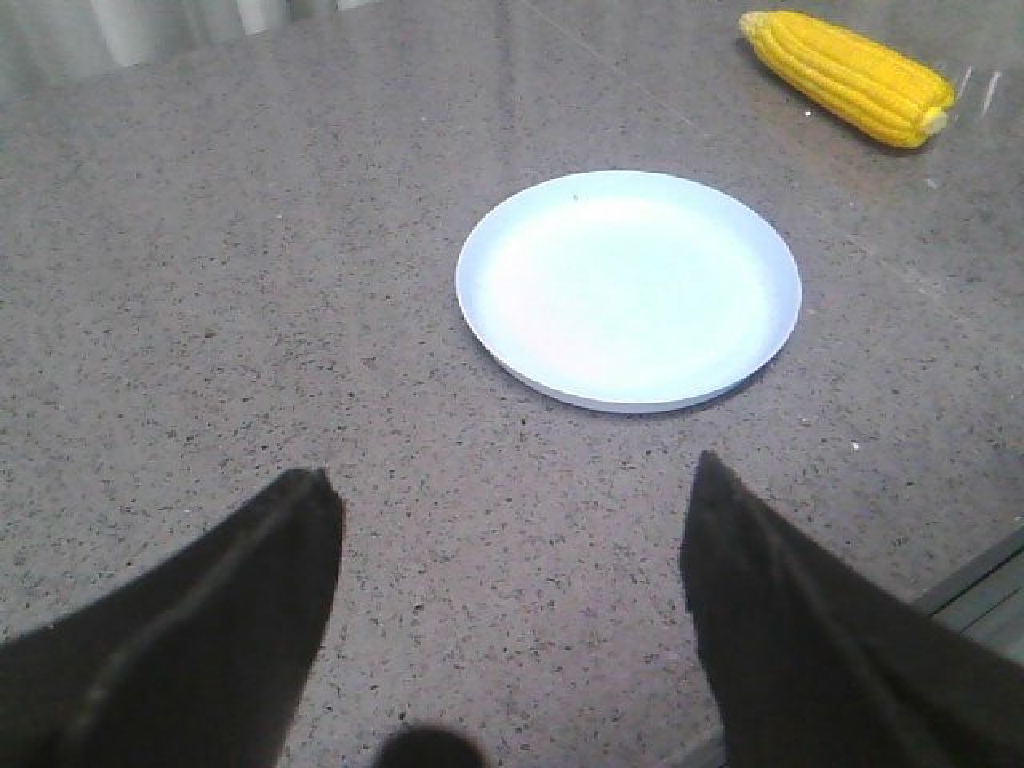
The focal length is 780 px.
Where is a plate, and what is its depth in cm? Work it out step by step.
Pixel: (631, 292)
Edge pixels: (456, 291), (800, 291)
Apparent span = 800 - 456 = 344 px
Real span ≈ 18.1 cm
Distance = focal length * real span / apparent span = 780 * 18.1 / 344 = 41.0 cm
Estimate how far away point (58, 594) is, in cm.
33.1
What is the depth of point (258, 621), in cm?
9.0
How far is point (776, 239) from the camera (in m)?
0.437
